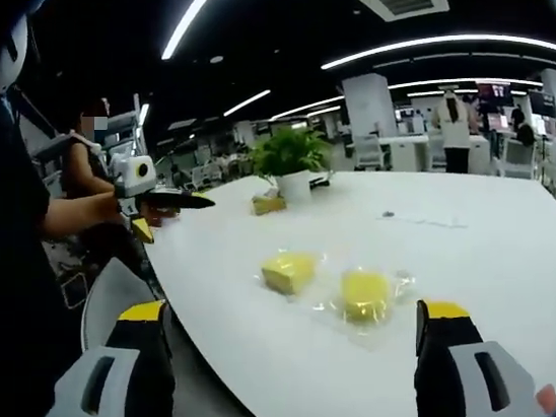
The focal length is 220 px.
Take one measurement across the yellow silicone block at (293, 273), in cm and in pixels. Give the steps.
Actual size ≈ 10.0 cm
Opposite edges: (263, 273), (314, 273)
Size in pixels = 314 − 263 = 51 px
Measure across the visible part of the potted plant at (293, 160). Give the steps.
Actual size ≈ 26.0 cm
Opposite edges: (275, 180), (316, 135)
Size in pixels = √((316 − 275)² + (180 − 135)²) = 61 px
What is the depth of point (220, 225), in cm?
84.5
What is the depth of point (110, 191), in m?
0.280
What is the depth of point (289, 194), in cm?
89.2
